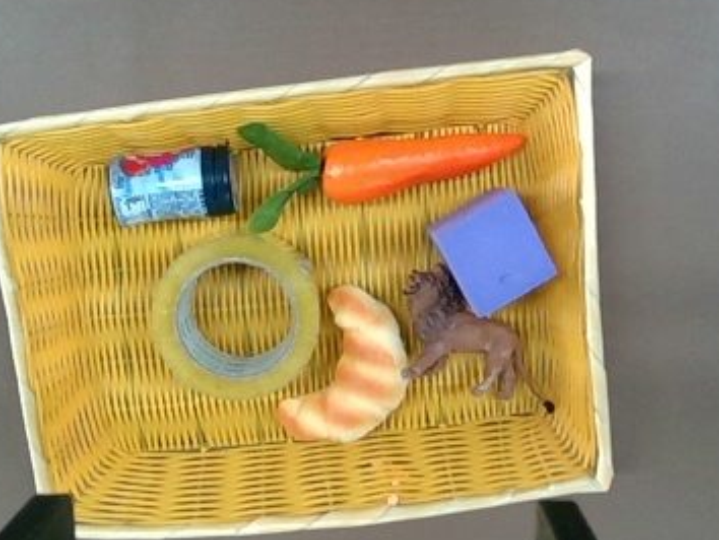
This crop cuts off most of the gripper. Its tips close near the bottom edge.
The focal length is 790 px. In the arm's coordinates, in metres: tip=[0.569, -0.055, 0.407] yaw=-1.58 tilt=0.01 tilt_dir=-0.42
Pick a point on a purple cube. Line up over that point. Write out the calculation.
Purple cube: pixel (488, 240)
Where the gripper would land: (342, 253)
Offset right in the image ≈ 0.096 m
Offset up in the image ≈ 0.014 m
Image right, in the arm's axes = (cos(yaw), sin(yaw)) = (cos(-1.58), sin(-1.58)) = (-0.009, -1.000)
Image up, in the arm's axes = (-sin(yaw), cos(yaw)) = (1.000, -0.009)
Move = offset right × image right + offset up × image up = 0.096 × (-0.009, -1.000) + 0.014 × (1.000, -0.009) = (0.013, -0.096) m
New position = tip + move = (0.569, -0.055) + (0.013, -0.096) = (0.582, -0.151) m
Length of the move = √(0.013² + (-0.096)²) = 0.097 m
Lined up before the move (within 0.02 m)? 0.097 ≥ 0.02, so no
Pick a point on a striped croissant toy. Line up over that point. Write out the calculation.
Striped croissant toy: pixel (366, 390)
Where the gripper would land: (342, 253)
Offset right in the image ≈ 0.016 m
Offset up in the image ≈ -0.092 m
Image right, in the arm's axes = (cos(yaw), sin(yaw)) = (cos(-1.58), sin(-1.58)) = (-0.009, -1.000)
Image up, in the arm's axes = (-sin(yaw), cos(yaw)) = (1.000, -0.009)
Move = offset right × image right + offset up × image up = 0.016 × (-0.009, -1.000) + (-0.092) × (1.000, -0.009) = (-0.092, -0.015) m
New position = tip + move = (0.569, -0.055) + (-0.092, -0.015) = (0.477, -0.070) m
Length of the move = √((-0.092)² + (-0.015)²) = 0.093 m
Lined up before the move (within 0.02 m)? 0.093 ≥ 0.02, so no
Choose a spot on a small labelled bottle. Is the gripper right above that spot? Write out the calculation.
Small labelled bottle: pixel (189, 183)
Where the gripper would land: (342, 253)
Offset right in the image ≈ -0.098 m
Offset up in the image ≈ 0.054 m
Image right, in the arm's axes = (cos(yaw), sin(yaw)) = (cos(-1.58), sin(-1.58)) = (-0.009, -1.000)
Image up, in the arm's axes = (-sin(yaw), cos(yaw)) = (1.000, -0.009)
Move = offset right × image right + offset up × image up = -0.098 × (-0.009, -1.000) + 0.054 × (1.000, -0.009) = (0.055, 0.098) m
New position = tip + move = (0.569, -0.055) + (0.055, 0.098) = (0.624, 0.043) m
Length of the move = √(0.055² + 0.098²) = 0.112 m
Lined up (within 0.02 m)? 0.112 ≥ 0.02, so no
